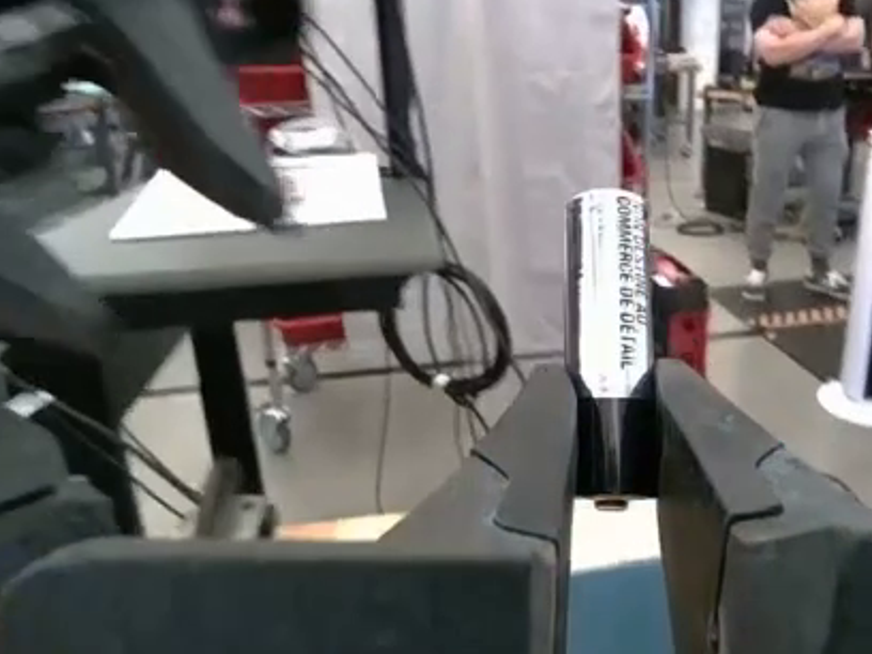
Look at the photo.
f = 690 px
the slim silver battery width estimate: 0.013 m
the slim silver battery camera distance: 0.105 m
max dimension of the slim silver battery: 0.049 m
